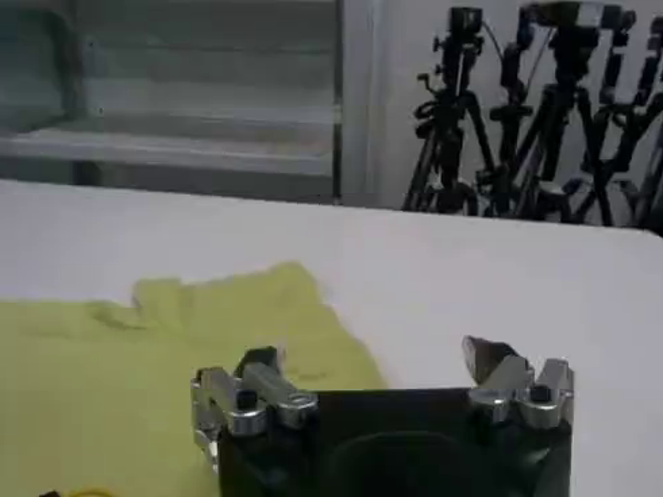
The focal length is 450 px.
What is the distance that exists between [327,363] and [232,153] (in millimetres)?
851

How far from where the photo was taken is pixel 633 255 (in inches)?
18.15

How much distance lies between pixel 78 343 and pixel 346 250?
0.824ft

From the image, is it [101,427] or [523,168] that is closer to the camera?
[101,427]

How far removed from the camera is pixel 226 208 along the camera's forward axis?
57.8 centimetres

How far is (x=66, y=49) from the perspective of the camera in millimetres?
1438

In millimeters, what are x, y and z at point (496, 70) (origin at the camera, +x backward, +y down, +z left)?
(-1379, -560, -521)

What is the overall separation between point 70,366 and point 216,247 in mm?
193

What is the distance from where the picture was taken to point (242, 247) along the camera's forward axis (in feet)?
1.565

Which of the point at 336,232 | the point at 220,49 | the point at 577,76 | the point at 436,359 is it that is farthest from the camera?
the point at 220,49

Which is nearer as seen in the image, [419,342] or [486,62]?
[419,342]

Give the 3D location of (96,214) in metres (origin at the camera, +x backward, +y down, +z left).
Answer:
(-0.563, -0.041, 0.282)

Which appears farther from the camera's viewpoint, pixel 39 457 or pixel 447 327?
pixel 447 327

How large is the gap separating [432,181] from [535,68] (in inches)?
21.61

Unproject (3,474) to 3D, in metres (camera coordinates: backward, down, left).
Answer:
(-0.236, 0.114, 0.164)

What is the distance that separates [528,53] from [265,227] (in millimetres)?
1140

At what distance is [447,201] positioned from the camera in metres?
1.057

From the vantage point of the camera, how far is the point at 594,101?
4.187ft

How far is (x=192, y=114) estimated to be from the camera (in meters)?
1.460

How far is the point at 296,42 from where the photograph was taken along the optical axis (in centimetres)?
131.0

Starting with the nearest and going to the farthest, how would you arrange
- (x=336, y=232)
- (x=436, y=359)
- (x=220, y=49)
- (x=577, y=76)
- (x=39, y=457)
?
(x=39, y=457)
(x=436, y=359)
(x=336, y=232)
(x=577, y=76)
(x=220, y=49)

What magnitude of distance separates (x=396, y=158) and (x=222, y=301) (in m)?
1.242

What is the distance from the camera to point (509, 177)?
3.580 feet
